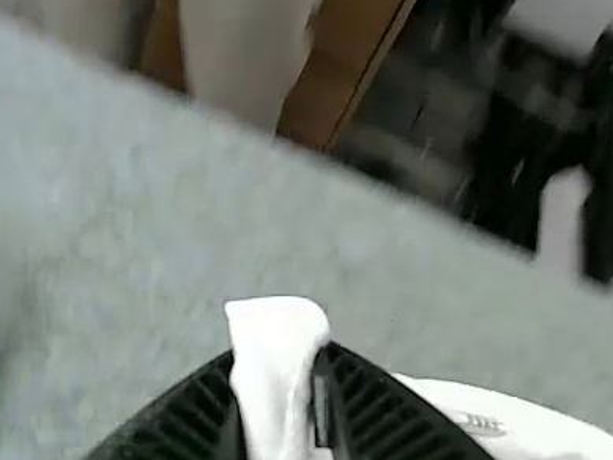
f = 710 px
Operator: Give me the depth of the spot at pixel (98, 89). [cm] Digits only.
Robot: 49.1
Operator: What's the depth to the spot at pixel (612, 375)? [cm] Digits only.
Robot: 46.8
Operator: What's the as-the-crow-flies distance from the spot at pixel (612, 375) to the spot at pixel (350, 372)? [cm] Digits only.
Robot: 40.5
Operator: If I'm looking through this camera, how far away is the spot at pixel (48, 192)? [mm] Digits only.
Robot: 437
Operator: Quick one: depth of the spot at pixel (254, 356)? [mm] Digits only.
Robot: 127
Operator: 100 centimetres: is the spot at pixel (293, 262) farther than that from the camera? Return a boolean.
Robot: False
